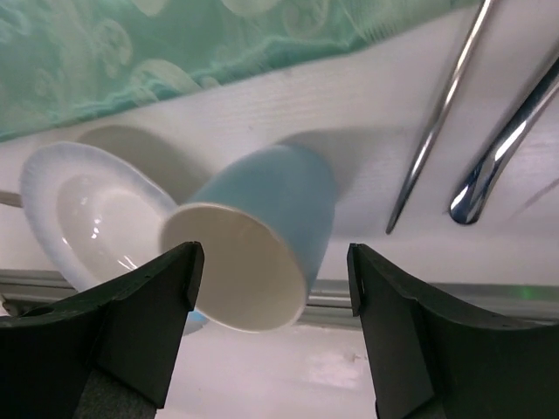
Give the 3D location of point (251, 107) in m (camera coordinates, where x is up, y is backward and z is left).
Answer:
(0.067, -0.230, 0.024)

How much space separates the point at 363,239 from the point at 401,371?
16.9 centimetres

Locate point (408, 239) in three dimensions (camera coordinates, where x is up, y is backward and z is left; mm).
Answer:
(-23, -241, -85)

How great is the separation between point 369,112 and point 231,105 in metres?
0.092

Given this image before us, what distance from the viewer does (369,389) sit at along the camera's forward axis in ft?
1.089

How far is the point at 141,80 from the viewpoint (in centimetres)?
23.7

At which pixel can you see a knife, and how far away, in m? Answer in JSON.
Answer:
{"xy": [502, 153], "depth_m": 0.190}

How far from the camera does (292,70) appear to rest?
0.208 m

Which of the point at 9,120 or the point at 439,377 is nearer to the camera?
the point at 439,377

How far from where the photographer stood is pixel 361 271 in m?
0.135

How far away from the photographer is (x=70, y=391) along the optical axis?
6.6cm

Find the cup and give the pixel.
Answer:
(262,236)

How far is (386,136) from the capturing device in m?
0.209

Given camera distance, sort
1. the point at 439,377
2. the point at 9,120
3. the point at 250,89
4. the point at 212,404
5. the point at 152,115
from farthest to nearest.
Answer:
1. the point at 212,404
2. the point at 9,120
3. the point at 152,115
4. the point at 250,89
5. the point at 439,377

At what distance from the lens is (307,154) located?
0.224m

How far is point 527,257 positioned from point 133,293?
233 mm

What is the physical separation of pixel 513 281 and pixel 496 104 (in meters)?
0.123

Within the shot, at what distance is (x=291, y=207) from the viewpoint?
0.167 m

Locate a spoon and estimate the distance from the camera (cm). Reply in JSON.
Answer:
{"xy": [436, 113], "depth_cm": 19.3}

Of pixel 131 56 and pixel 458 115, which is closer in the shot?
pixel 458 115
